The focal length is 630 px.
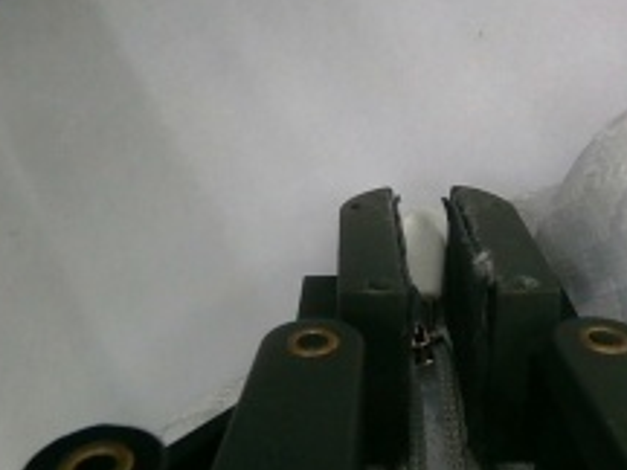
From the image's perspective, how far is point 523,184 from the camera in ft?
0.368

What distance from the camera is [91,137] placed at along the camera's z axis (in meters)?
0.136

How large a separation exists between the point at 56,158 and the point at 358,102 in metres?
0.063

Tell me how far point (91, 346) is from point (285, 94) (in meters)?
0.061

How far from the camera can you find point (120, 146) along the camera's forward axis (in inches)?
5.26

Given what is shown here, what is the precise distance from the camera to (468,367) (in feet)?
0.260

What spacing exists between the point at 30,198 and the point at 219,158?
39 mm

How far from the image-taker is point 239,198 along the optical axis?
0.409ft

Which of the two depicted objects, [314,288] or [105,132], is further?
[105,132]

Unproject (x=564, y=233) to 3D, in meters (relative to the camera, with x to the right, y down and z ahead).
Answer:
(0.038, 0.000, 0.091)

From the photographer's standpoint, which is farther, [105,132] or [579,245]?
[105,132]

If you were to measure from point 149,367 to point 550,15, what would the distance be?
10.4cm

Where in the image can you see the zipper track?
(439, 465)

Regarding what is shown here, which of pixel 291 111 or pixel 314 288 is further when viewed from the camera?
pixel 291 111

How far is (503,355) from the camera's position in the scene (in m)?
0.071

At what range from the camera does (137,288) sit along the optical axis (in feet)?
0.402

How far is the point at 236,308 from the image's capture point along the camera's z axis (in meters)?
0.117

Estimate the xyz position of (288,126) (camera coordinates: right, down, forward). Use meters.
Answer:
(-0.005, -0.022, 0.128)
